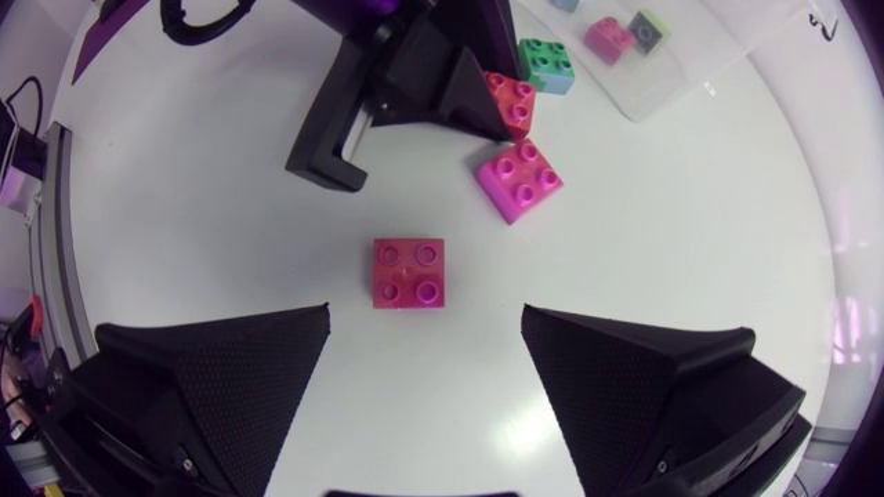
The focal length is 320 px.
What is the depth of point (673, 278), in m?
0.161
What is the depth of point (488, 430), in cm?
14.1
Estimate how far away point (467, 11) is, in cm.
12.2
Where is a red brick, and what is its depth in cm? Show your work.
Location: (409, 271)
Endpoints: (372, 273), (444, 273)
Span in pixels = 444 - 372 = 72 px
Physical span ≈ 3.2 cm
Distance = focal length * physical span / span in pixels = 320 * 3.2 / 72 = 14.2 cm
